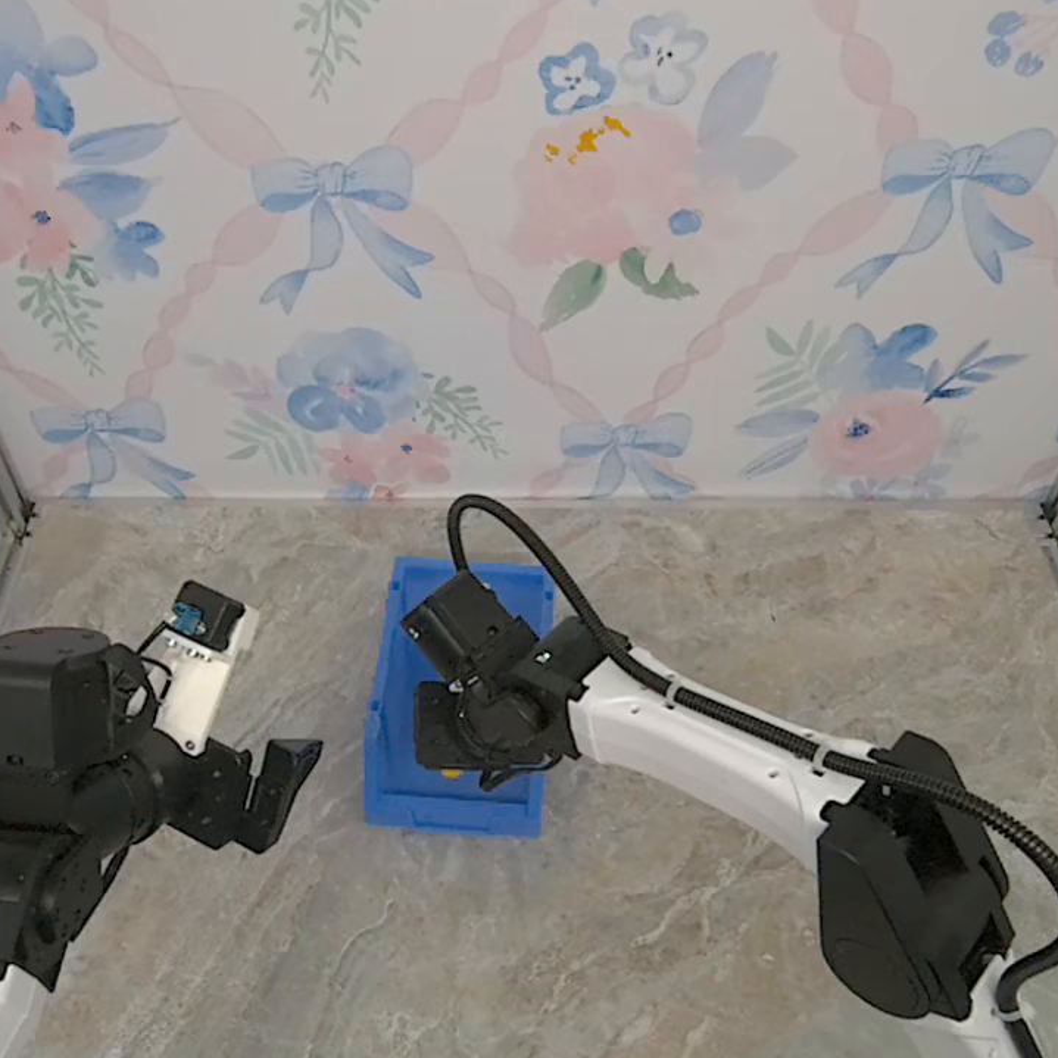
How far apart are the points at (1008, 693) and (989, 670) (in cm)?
3.0
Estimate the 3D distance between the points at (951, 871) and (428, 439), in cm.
75.8
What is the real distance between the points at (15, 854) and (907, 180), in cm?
90.1
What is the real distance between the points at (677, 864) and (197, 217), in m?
0.721
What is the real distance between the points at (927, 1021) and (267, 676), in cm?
69.1
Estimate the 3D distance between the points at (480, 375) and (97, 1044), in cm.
70.8
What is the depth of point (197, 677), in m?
0.628
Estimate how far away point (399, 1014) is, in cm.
87.9
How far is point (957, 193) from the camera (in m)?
0.980
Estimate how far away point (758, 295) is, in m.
1.062
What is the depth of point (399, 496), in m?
1.254
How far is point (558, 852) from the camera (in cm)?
96.9
